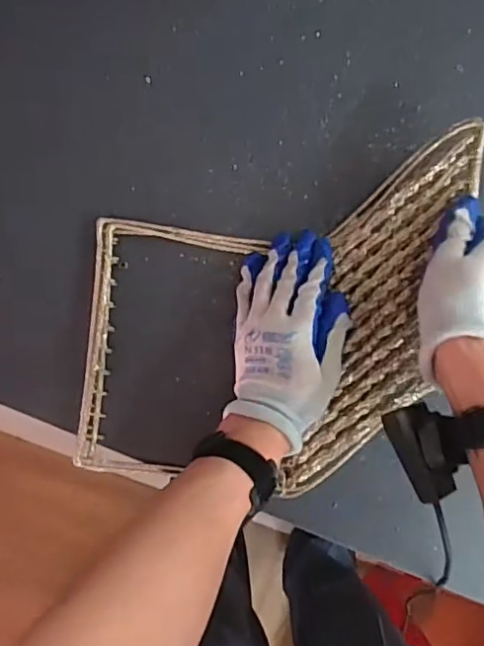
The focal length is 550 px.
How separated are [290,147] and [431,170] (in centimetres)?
12.4

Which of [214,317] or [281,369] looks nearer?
[281,369]

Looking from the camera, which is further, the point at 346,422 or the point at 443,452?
the point at 346,422

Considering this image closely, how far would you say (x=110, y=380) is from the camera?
0.502 metres

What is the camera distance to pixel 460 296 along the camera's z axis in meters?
0.394

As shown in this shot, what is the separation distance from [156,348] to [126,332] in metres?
0.030

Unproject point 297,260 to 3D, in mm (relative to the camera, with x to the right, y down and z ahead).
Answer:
(47, -53, 468)

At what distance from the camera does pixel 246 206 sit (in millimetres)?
496

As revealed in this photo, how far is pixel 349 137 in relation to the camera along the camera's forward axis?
0.495m

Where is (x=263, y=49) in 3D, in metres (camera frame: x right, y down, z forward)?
(0.019, -0.242, 0.489)

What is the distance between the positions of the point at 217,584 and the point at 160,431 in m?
0.176

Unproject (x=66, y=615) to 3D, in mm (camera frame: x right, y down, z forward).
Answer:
(-86, 144, 275)

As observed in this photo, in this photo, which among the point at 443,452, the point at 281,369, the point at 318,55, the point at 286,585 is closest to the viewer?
the point at 443,452

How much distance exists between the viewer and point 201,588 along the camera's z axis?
33.7 cm

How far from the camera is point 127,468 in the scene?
1.657ft

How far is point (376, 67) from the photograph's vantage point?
49.1 centimetres

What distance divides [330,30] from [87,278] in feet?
1.010

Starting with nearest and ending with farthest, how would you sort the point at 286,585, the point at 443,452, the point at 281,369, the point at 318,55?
the point at 443,452
the point at 281,369
the point at 318,55
the point at 286,585

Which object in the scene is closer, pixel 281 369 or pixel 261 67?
pixel 281 369

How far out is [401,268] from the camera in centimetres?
46.2

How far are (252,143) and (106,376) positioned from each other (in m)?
0.246

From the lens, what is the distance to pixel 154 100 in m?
0.499

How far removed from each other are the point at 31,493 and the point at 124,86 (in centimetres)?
96.4
